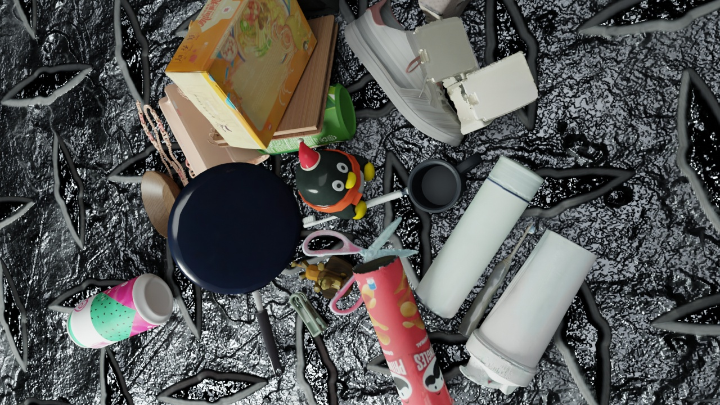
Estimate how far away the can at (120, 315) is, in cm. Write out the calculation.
Edge pixels: (68, 335), (171, 291)
Physical size across the view: about 18.7 cm
Apparent size = sqrt((171 - 68)^2 + (335 - 291)^2) = 112 px
Focal length: about 520 px
Depth = focal length * physical size / apparent size = 520 * 18.7 / 112 = 86.8 cm
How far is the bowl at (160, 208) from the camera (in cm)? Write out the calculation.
Edge pixels: (170, 177), (156, 230)
Physical size across the view: about 9.0 cm
Apparent size = sqrt((170 - 156)^2 + (230 - 177)^2) = 55 px
Depth = focal length * physical size / apparent size = 520 * 9.0 / 55 = 85.1 cm
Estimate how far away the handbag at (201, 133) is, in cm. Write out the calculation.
Edge pixels: (166, 88), (262, 162)
Physical size across the view: about 19.8 cm
Apparent size = sqrt((262 - 166)^2 + (162 - 88)^2) = 121 px
Depth = focal length * physical size / apparent size = 520 * 19.8 / 121 = 85.1 cm
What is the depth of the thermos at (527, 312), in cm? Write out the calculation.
Edge pixels: (564, 237), (484, 386)
Physical size across the view: about 22.3 cm
Apparent size = sqrt((564 - 484)^2 + (386 - 237)^2) = 169 px
Depth = focal length * physical size / apparent size = 520 * 22.3 / 169 = 68.6 cm
